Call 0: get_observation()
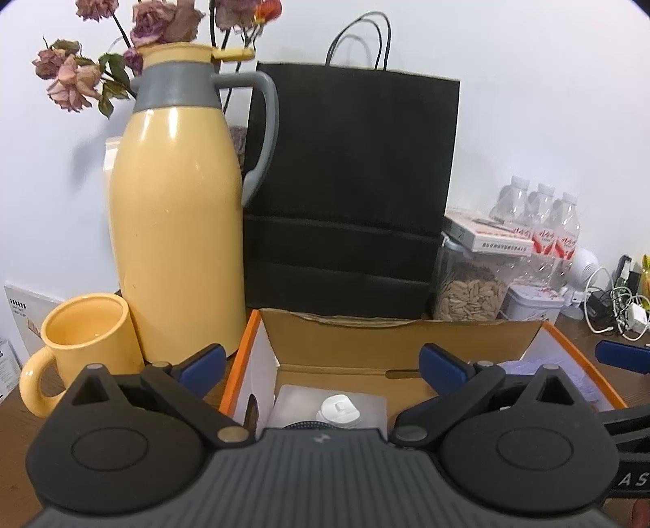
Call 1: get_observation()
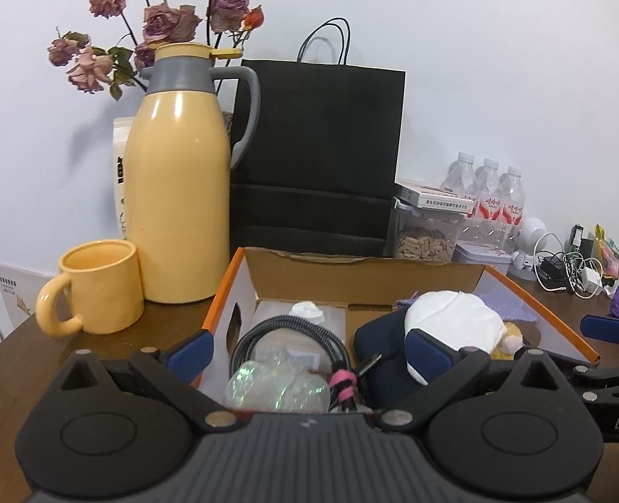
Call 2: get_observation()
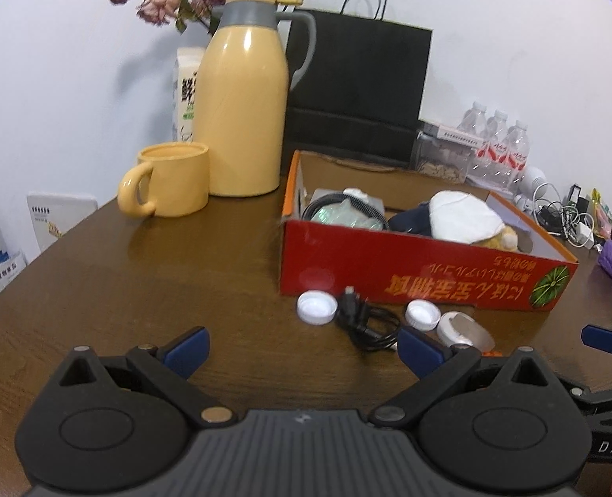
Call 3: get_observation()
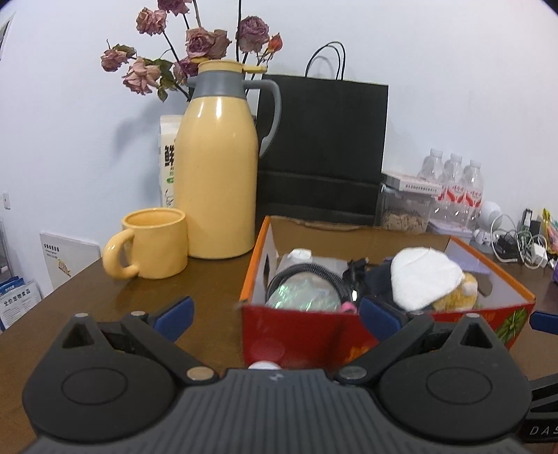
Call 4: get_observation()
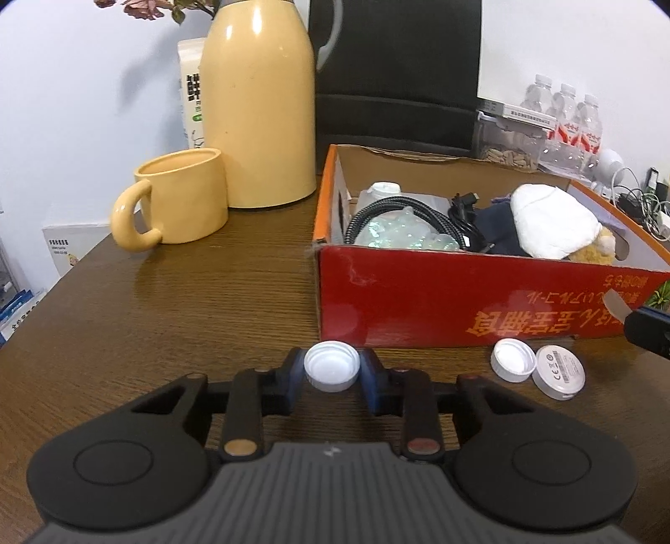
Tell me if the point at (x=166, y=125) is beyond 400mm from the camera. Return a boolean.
true
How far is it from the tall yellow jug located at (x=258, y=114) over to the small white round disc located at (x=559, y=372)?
Somewhere around 344mm.
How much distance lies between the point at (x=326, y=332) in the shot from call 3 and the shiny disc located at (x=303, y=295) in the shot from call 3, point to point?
Roughly 38mm in a straight line.
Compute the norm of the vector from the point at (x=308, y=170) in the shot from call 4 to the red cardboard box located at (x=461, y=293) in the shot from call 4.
I'd say 271mm.
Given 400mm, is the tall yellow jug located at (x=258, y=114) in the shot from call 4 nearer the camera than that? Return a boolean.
true
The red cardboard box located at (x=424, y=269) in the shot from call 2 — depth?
Its depth is about 221mm.
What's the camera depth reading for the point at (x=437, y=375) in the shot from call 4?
Roughly 164mm from the viewpoint.
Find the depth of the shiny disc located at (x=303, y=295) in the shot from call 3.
It's roughly 207mm from the lens.
